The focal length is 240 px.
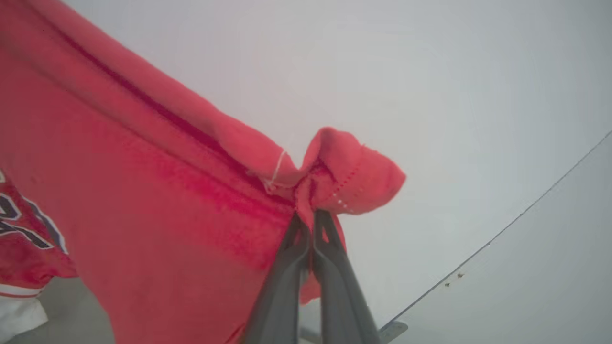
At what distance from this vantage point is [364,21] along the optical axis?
385 millimetres

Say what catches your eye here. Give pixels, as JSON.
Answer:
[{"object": "small metal bracket", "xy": [393, 327]}]

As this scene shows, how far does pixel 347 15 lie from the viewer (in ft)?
1.26

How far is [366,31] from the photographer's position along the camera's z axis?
38.7cm

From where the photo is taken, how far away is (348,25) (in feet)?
1.27
